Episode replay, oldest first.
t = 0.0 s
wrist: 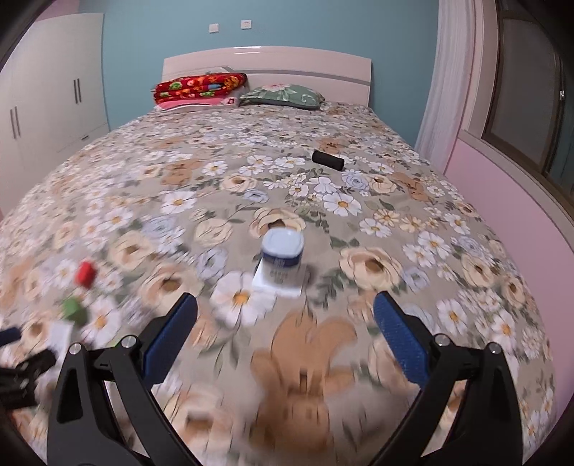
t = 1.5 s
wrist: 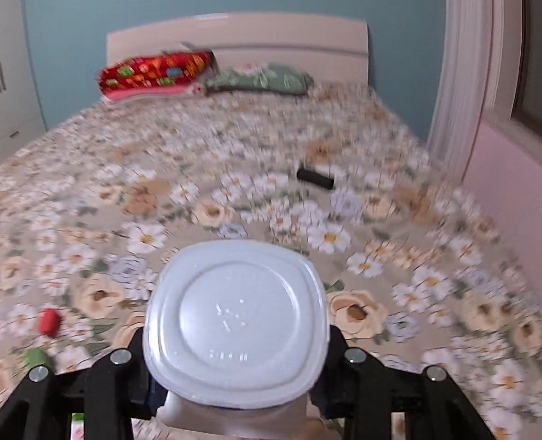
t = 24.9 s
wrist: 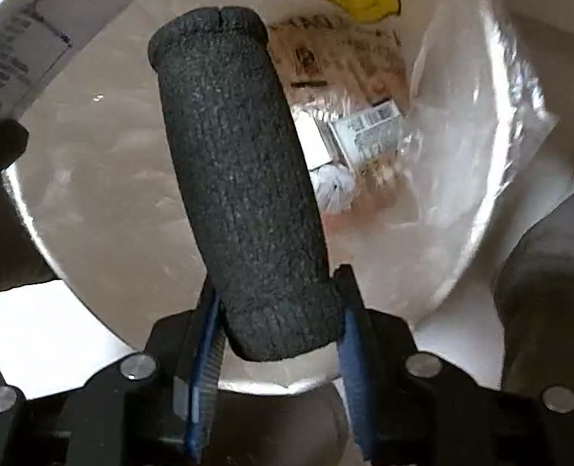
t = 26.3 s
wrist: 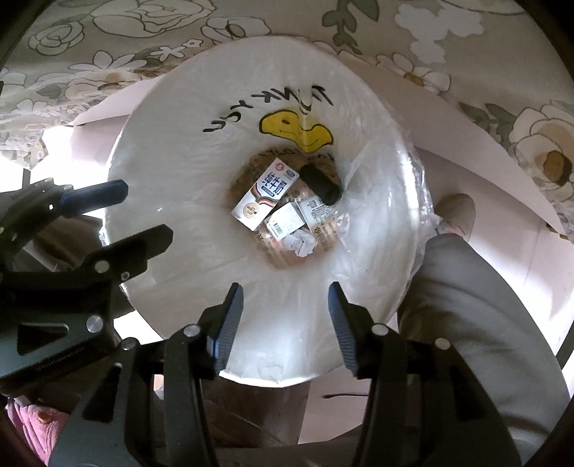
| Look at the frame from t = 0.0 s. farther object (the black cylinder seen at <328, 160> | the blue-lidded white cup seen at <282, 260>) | black cylinder |
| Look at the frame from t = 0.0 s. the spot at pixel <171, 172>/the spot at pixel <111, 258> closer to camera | spot at pixel <111, 258> |
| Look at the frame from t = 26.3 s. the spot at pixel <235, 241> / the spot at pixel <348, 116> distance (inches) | 10.8 |
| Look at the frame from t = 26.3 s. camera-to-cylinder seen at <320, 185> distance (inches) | 12.5 |
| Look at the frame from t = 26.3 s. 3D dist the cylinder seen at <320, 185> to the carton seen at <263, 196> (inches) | 3.6 |
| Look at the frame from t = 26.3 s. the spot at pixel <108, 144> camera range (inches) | 19.3 |
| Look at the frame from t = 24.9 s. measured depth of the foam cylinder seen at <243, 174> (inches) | 3.9 |
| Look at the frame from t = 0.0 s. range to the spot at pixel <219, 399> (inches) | 6.0 |
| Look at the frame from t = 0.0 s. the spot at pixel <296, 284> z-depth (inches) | 10.7 |
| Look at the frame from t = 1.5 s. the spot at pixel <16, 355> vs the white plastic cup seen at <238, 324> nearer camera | white plastic cup seen at <238, 324> |
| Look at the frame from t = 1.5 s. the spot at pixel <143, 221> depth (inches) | 20.1 |
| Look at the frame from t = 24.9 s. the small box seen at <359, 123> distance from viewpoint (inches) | 15.1 |
